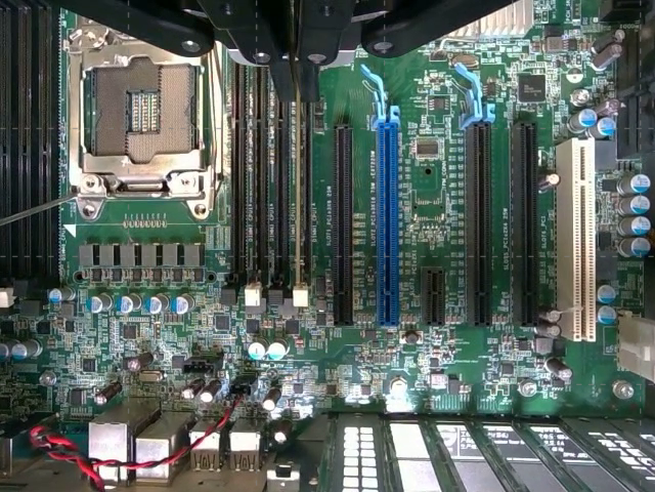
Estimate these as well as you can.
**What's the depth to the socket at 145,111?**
about 194 millimetres

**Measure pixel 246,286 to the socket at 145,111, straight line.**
about 100 millimetres

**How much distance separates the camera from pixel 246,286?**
about 175 millimetres

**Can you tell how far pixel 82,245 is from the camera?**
about 192 millimetres

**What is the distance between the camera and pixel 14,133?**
about 199 millimetres

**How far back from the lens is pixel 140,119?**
about 194 millimetres

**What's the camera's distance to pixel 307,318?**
about 191 millimetres

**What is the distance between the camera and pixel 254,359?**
about 192 millimetres

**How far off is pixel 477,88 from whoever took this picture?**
about 170 millimetres

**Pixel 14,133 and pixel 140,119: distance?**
about 66 millimetres

